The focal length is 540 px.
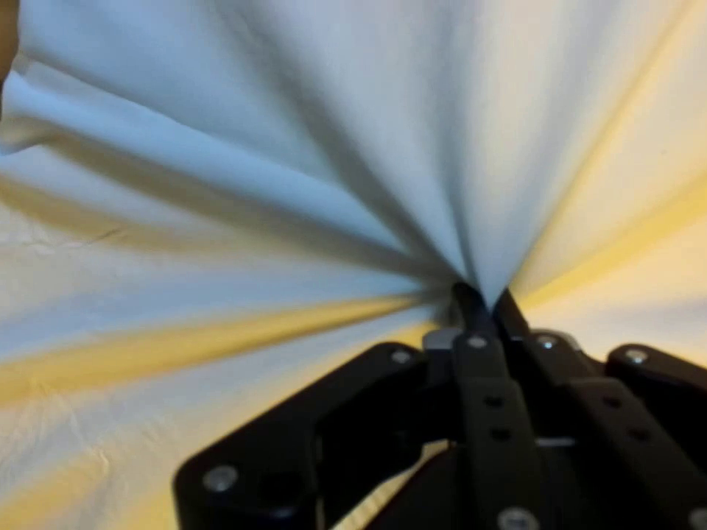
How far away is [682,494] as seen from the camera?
0.232ft

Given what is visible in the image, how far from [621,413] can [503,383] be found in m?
0.021

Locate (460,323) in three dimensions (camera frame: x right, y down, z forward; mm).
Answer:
(28, 15, 141)

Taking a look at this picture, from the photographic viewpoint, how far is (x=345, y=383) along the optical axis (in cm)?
11.1

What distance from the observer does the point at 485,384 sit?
0.336 ft

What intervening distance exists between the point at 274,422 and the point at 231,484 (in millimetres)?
16

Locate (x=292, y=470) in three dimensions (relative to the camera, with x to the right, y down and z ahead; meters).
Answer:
(-0.010, 0.034, 0.089)

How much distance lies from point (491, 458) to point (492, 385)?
2.3 cm

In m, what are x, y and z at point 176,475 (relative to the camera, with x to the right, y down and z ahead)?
(-0.029, 0.034, 0.089)

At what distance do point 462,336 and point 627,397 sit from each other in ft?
0.133

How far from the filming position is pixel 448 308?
15.9 centimetres

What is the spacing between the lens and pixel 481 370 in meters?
0.111

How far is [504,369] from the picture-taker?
11.1 cm

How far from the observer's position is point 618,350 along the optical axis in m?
0.122

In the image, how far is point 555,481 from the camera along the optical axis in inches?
3.34

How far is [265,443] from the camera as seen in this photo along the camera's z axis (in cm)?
9.4
